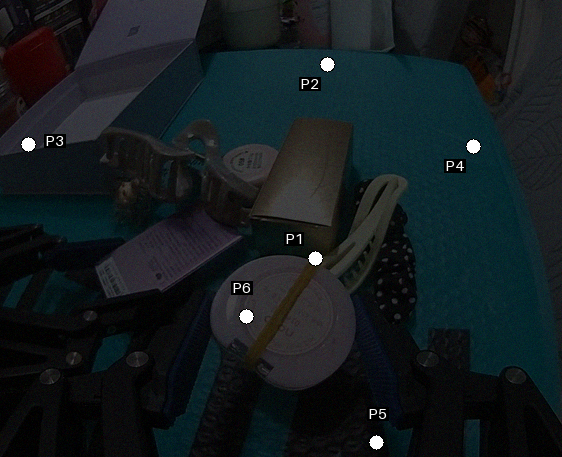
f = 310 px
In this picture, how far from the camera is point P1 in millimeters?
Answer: Roughly 175 mm from the viewpoint.
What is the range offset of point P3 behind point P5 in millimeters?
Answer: by 193 mm
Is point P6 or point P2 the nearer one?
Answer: Point P6 is nearer the lens.
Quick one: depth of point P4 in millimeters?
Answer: Depth: 231 mm.
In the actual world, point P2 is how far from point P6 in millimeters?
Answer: About 340 mm apart.
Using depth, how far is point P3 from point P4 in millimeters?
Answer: Roughly 517 mm.
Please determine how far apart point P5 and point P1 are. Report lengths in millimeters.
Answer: Looks like 105 mm.
